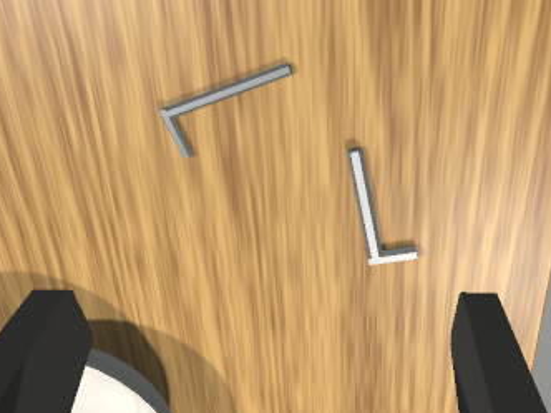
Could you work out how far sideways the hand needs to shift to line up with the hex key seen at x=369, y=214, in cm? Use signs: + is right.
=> +2.8
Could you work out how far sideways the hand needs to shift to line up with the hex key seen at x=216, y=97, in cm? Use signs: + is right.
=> -5.1
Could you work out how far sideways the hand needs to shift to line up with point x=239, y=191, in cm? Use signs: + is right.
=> -4.4
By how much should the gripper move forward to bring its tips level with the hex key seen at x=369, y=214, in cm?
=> 17.3
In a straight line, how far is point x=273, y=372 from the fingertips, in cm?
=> 29.1
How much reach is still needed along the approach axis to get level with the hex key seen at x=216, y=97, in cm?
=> 19.5
